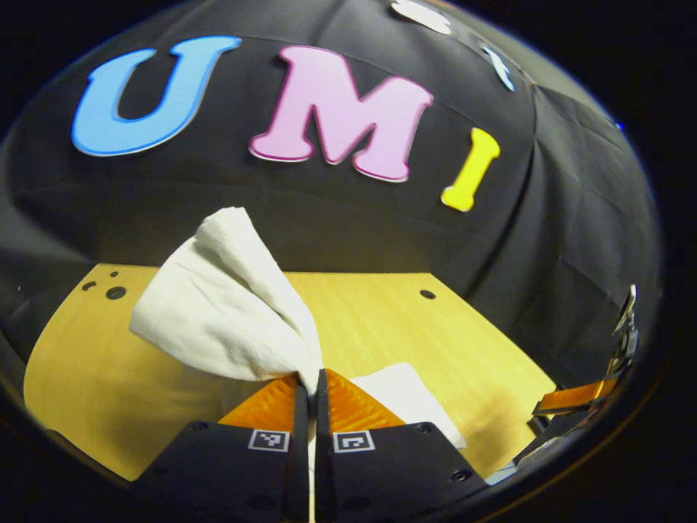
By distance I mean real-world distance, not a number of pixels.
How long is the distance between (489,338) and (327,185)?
0.70 meters

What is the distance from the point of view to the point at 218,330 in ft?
0.36

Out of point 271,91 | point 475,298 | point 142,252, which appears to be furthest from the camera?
point 475,298

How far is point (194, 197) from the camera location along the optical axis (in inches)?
15.32

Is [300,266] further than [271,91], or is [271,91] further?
[300,266]

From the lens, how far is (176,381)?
239mm

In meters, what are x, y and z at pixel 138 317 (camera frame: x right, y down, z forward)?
(-0.113, 0.035, 0.084)

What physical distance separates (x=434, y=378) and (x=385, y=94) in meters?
0.68

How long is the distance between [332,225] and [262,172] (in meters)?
0.23

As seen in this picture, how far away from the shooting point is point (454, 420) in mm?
305

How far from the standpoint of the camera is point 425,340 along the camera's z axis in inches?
21.25

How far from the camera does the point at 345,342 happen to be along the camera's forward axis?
0.46 metres

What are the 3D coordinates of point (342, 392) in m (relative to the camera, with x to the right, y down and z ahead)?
(-0.001, 0.079, 0.105)

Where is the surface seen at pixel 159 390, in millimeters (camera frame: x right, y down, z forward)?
(-274, 224, 208)

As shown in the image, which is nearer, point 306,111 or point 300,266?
point 306,111

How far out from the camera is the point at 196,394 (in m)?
0.23

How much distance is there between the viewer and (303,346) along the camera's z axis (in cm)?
13.8

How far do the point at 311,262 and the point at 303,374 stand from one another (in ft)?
1.76

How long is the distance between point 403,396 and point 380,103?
0.64m

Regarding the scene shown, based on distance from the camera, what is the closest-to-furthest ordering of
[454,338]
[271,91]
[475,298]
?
[271,91] → [454,338] → [475,298]

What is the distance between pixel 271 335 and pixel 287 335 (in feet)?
0.03

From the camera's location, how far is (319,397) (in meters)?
0.10

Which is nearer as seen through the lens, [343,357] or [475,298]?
[343,357]
